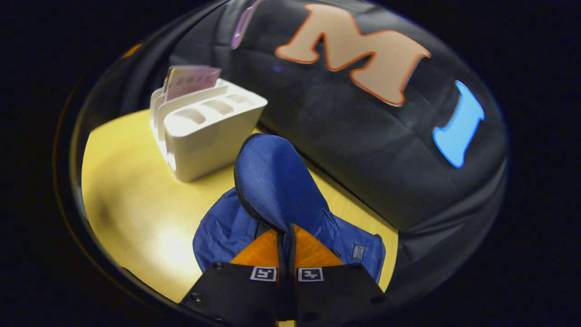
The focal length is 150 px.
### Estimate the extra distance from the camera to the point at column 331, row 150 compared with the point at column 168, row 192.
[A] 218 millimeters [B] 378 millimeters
[A] 218 millimeters

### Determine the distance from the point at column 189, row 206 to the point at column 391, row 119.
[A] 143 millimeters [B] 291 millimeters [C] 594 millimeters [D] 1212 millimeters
[C] 594 millimeters

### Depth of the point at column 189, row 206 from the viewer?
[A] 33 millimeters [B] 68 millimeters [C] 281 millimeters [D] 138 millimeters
[C] 281 millimeters

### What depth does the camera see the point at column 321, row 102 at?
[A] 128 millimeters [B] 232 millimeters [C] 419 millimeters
[C] 419 millimeters

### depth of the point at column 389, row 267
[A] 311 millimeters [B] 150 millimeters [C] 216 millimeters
[A] 311 millimeters

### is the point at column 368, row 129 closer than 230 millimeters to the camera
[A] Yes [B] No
[B] No

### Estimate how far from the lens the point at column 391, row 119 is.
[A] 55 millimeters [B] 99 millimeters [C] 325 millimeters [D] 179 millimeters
[C] 325 millimeters

